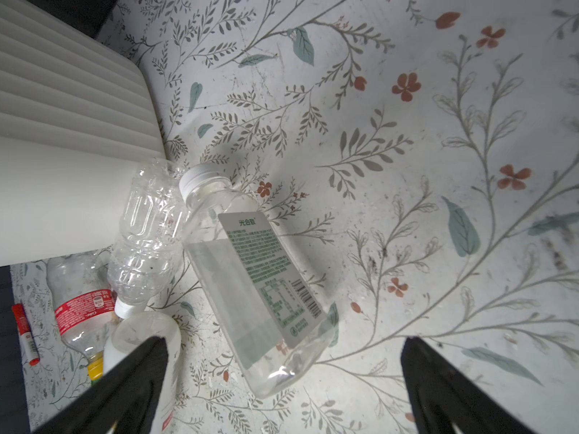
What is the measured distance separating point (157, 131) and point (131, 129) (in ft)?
0.10

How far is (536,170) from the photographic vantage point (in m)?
0.13

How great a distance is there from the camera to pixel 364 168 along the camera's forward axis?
0.17 metres

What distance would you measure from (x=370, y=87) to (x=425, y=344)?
0.498 feet

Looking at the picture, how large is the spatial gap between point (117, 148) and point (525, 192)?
30.4cm

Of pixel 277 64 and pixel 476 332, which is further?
pixel 277 64

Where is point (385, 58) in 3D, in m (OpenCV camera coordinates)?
(0.065, -0.101, 0.164)

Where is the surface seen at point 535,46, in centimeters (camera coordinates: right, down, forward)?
(12.9, -8.4, 12.9)

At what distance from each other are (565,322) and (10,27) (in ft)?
1.32

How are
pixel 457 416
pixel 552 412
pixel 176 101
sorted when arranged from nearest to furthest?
pixel 457 416 < pixel 552 412 < pixel 176 101

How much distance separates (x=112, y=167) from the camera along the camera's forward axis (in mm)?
218

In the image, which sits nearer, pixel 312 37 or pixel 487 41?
pixel 487 41

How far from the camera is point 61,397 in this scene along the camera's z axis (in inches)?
17.60

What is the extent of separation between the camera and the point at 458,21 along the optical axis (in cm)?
14.4

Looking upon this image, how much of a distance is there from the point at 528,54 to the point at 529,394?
17.0cm

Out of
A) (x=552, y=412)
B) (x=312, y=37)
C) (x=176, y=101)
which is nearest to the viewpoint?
(x=552, y=412)

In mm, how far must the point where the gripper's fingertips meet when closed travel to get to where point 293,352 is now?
55

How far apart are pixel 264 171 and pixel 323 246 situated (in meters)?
0.08

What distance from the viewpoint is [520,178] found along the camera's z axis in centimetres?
13.3

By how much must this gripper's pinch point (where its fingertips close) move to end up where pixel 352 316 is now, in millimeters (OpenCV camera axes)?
(49, 19, 85)

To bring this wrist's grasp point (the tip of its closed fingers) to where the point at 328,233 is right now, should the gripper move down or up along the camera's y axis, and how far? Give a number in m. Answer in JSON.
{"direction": "up", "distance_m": 0.037}

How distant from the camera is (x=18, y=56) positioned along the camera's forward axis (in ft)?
0.58

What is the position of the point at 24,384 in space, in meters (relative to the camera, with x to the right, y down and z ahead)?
(-0.649, 0.385, 0.588)

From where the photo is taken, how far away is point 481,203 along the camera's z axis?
141 mm

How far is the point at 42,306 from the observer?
48.9cm

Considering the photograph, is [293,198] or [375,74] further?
[293,198]

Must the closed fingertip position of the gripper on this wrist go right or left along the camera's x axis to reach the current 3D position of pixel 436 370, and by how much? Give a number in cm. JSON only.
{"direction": "right", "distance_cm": 4.7}
